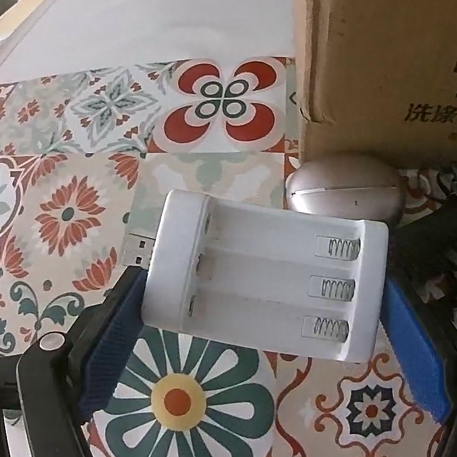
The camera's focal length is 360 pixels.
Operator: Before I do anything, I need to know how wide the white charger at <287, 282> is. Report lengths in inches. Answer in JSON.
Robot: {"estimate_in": 1.8}
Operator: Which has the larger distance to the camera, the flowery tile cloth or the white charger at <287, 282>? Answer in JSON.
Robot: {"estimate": "flowery tile cloth"}
